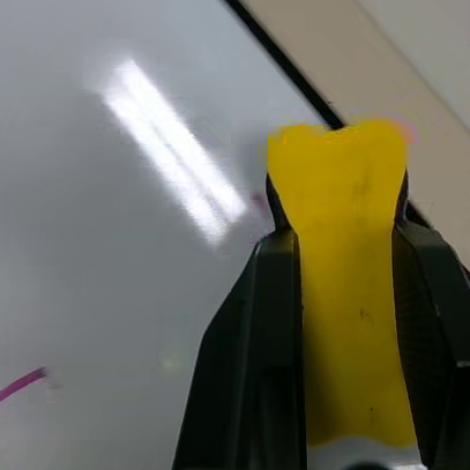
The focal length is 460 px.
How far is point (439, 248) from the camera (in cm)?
7.9
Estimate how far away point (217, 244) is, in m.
0.118
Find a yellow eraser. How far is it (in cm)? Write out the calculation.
Position in the image: (342, 269)
Opposite edges: (335, 130), (360, 438)
Size in the image = √((360 - 335)² + (438 - 130)²) = 309 px
True size ≈ 6.3 cm
Distance = focal length × true size / size in the image = 460 × 6.3 / 309 = 9.4 cm
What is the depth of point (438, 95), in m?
0.136
